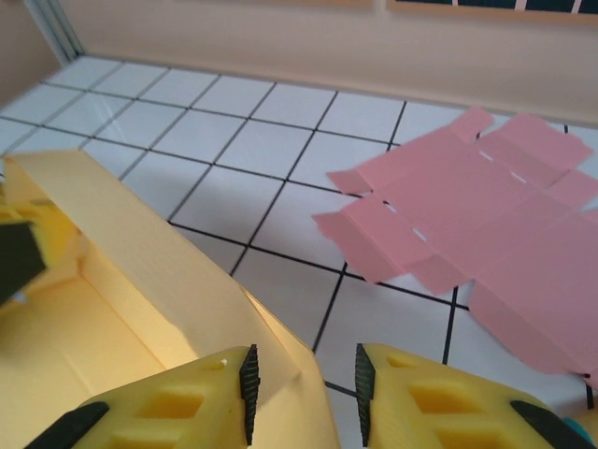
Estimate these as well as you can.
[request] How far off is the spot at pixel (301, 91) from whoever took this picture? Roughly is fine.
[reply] 55 centimeters or so.
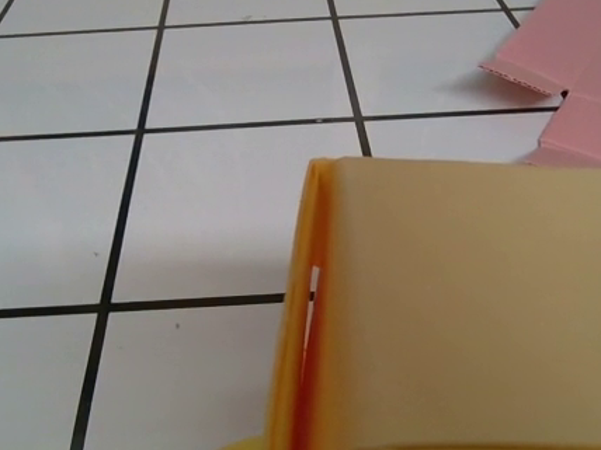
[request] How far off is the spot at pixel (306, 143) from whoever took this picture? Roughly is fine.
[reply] 25 centimeters or so.
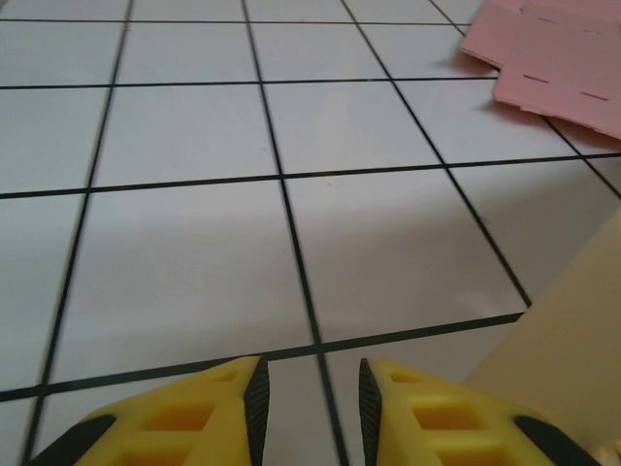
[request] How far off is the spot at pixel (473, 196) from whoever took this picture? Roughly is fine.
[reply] 22 centimeters or so.
